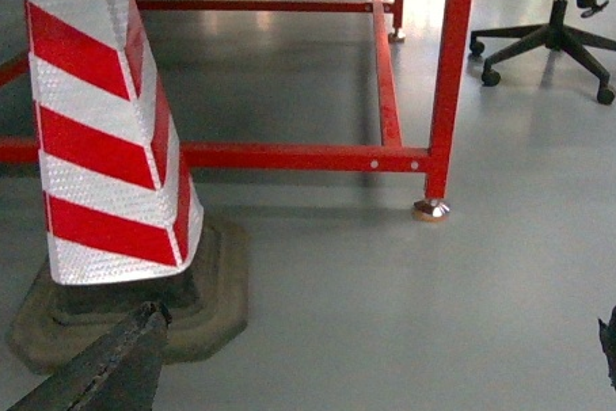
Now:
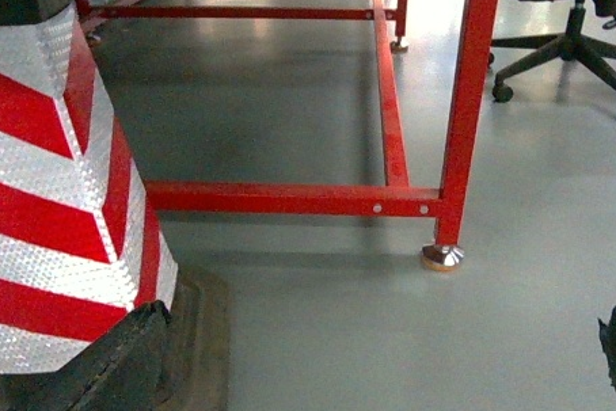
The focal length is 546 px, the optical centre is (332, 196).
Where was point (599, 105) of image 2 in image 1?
[579, 88]
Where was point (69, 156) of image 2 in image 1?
[127, 98]
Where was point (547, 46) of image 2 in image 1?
[532, 35]
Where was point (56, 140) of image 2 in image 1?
[117, 85]
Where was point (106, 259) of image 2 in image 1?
[153, 186]
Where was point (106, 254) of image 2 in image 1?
[153, 182]
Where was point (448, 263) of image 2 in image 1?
[436, 215]
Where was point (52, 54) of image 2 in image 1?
[116, 16]
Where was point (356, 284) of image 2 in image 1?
[356, 231]
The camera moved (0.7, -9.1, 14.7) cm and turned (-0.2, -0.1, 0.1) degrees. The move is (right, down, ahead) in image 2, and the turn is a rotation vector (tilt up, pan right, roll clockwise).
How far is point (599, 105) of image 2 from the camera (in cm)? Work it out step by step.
Same point in image 1: (579, 88)
Lens distortion: small
Corrected for the turn = (579, 88) rotated by (0.2, 0.1, -0.1) degrees = (580, 85)
Shift in y = 85 - 105 = -20 px
Pixels from centre = 85 - 196 = -111 px
Depth = (focal length × move down - pixels from centre × move ahead) / shift = (546 × (-9.1) - (-111) × 14.7) / (-20) = (-4968.6 - (-1631.7)) / (-20) = -3336.9 / (-20) = 166.8 cm
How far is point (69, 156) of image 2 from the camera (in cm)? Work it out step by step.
Same point in image 1: (127, 98)
Lens distortion: small
Corrected for the turn = (127, 98) rotated by (0.2, 0.1, -0.1) degrees = (128, 96)
Shift in y = 96 - 156 = -60 px
Pixels from centre = 96 - 196 = -100 px
Depth = (focal length × move down - pixels from centre × move ahead) / shift = (546 × (-9.1) - (-100) × 14.7) / (-60) = (-4968.6 - (-1470)) / (-60) = -3498.6 / (-60) = 58.3 cm
